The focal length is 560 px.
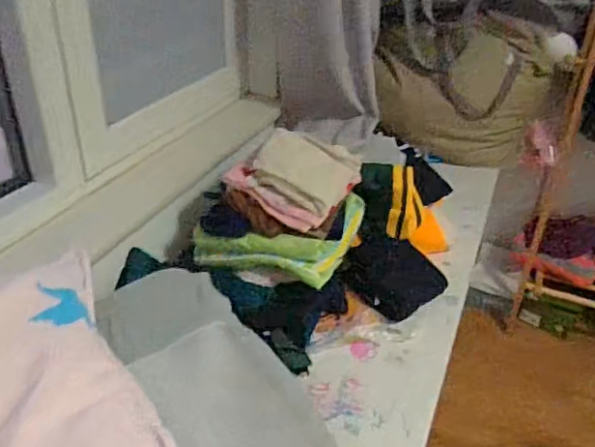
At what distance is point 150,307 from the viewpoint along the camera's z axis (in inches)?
33.42

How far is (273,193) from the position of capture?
106.5 cm

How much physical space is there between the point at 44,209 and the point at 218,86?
583 mm

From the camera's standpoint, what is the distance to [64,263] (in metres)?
0.86

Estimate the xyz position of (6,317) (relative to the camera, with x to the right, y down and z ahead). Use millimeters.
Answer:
(-366, 118, 703)

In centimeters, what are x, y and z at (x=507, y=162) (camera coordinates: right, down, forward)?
(71.9, -21.0, 191.4)

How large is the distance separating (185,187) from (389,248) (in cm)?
46.1

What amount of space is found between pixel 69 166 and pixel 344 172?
1.724 ft

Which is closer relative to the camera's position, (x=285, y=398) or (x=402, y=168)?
(x=285, y=398)

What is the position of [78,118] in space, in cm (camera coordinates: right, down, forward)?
(-38.9, -18.6, 99.5)

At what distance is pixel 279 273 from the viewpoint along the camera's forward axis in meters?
1.07

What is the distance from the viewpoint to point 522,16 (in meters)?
1.56

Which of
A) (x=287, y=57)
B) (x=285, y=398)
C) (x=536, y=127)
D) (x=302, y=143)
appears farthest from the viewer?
(x=536, y=127)

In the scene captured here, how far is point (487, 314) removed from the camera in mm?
2006

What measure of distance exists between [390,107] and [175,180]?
0.76 metres

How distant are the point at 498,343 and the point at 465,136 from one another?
2.477 feet

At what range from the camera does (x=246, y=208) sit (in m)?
1.07

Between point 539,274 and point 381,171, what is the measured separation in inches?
39.08

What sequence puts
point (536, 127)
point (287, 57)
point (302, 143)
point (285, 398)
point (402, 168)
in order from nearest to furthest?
1. point (285, 398)
2. point (302, 143)
3. point (402, 168)
4. point (287, 57)
5. point (536, 127)

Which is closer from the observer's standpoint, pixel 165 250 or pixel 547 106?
pixel 165 250

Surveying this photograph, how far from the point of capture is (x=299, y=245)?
3.467 ft

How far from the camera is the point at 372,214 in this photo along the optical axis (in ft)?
4.09
